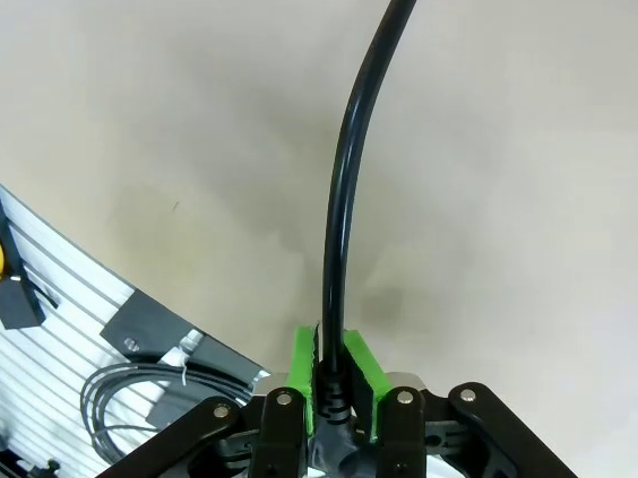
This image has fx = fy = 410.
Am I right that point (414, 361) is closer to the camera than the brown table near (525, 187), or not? No.
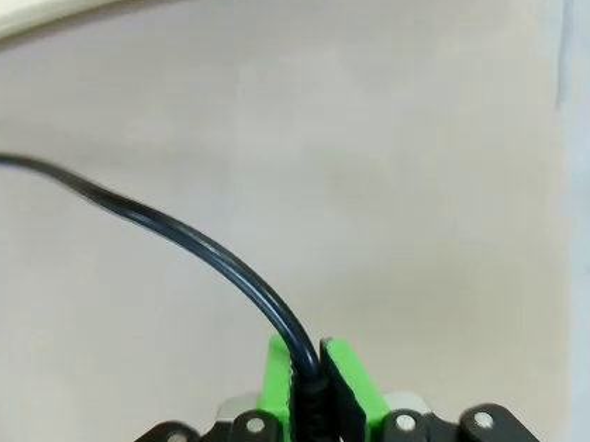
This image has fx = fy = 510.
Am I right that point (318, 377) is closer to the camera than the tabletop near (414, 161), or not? Yes.
